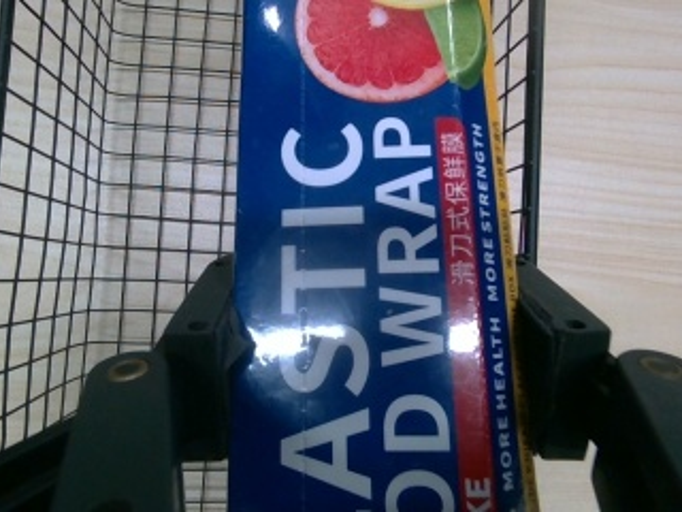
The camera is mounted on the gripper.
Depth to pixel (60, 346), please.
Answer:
7.3in
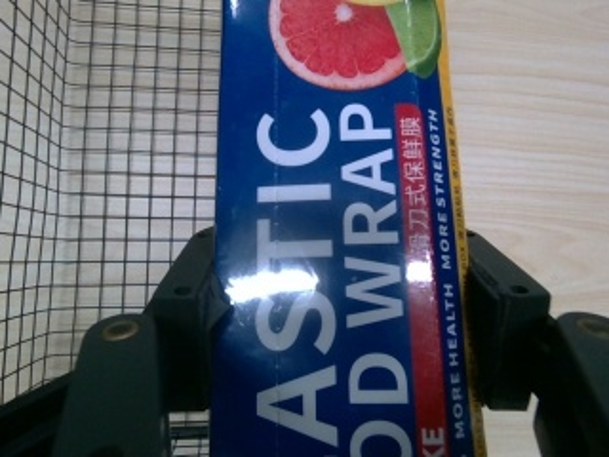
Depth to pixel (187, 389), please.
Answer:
3.0in
